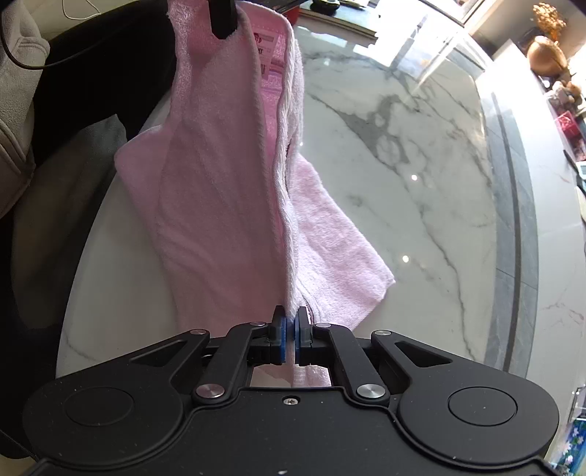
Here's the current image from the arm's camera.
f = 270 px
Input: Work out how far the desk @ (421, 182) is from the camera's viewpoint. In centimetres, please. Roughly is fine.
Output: Approximately 32cm.
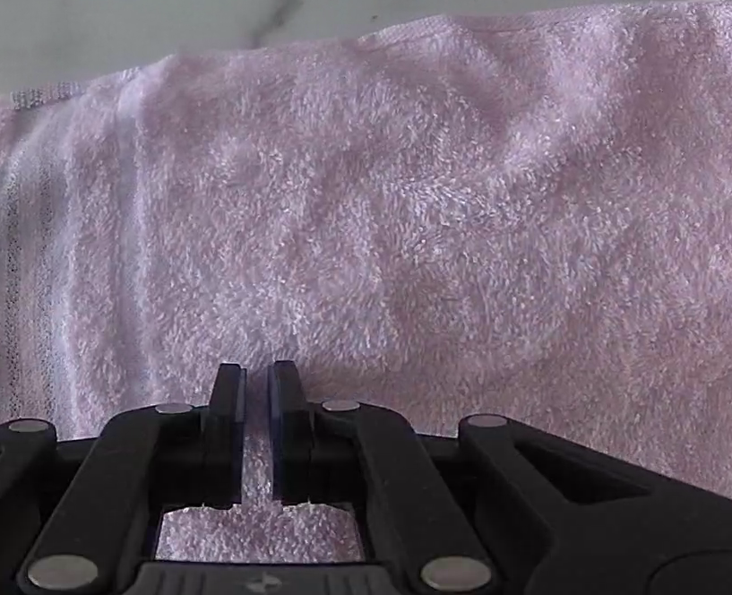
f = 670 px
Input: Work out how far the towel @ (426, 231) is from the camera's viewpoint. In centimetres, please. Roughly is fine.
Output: Approximately 17cm.
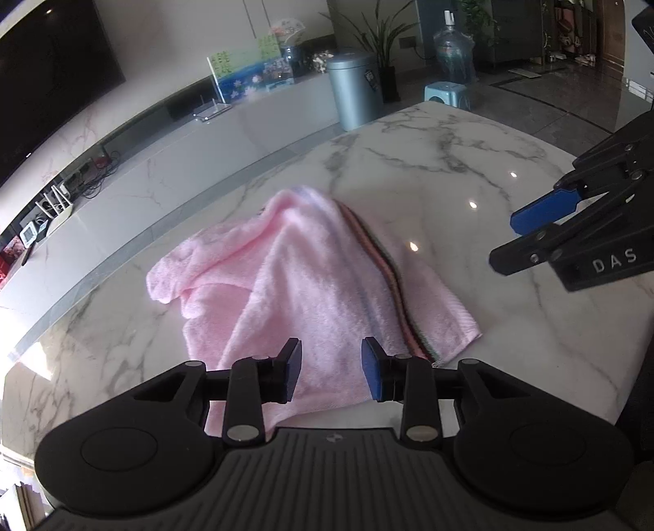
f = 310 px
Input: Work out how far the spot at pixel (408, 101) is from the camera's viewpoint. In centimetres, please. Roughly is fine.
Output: Approximately 145cm.
